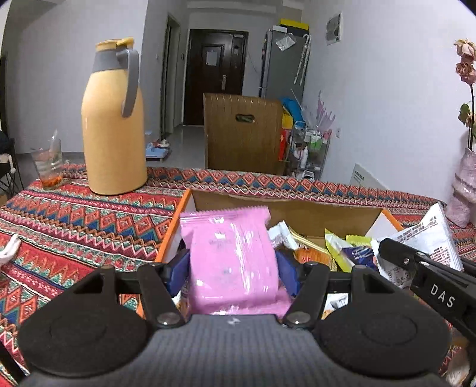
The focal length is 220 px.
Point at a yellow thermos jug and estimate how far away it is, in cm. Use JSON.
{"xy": [113, 105], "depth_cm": 32.7}
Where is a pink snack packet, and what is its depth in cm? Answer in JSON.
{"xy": [233, 277], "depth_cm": 12.6}
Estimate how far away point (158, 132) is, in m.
3.158
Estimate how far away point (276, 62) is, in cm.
240.1
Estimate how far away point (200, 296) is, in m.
0.116
